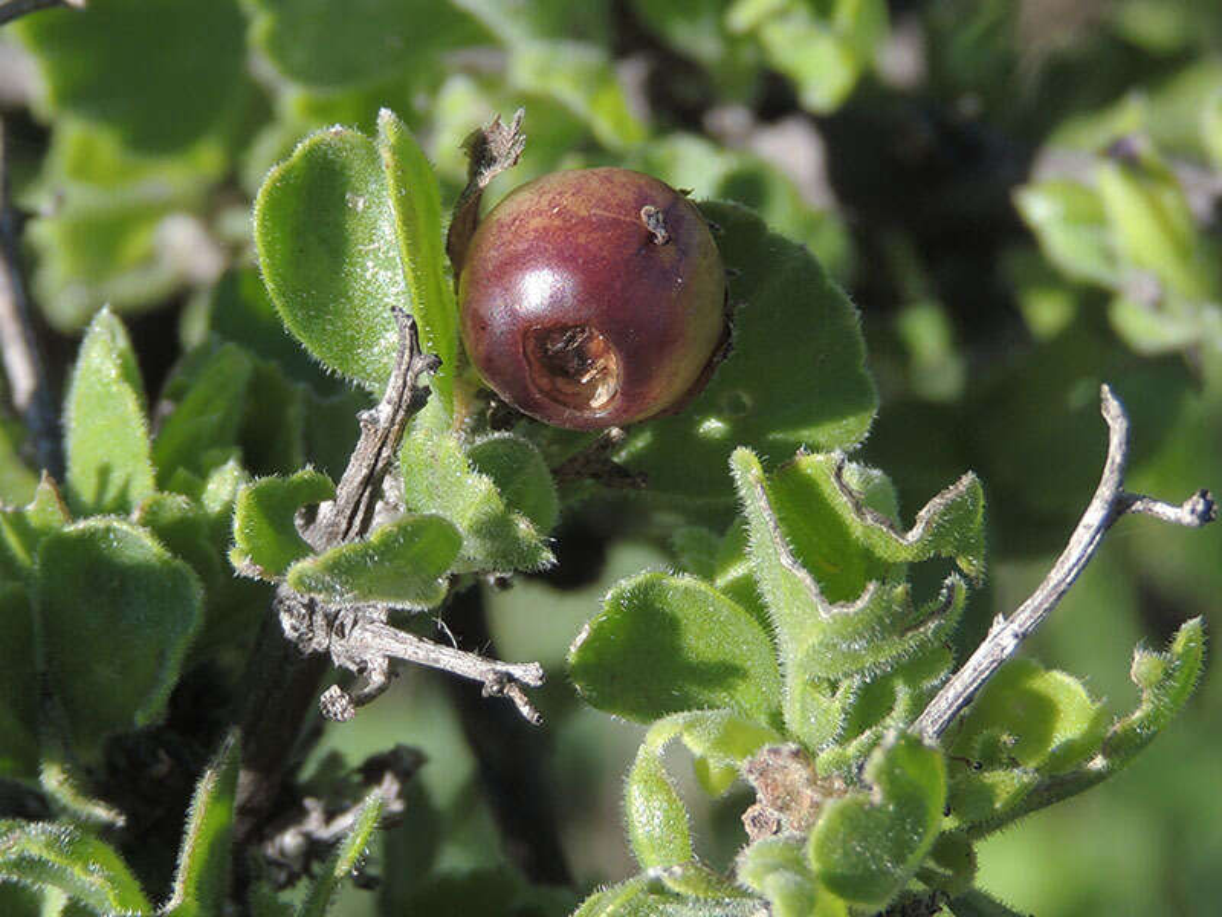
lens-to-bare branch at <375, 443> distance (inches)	2.9
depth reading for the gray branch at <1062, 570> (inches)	2.9
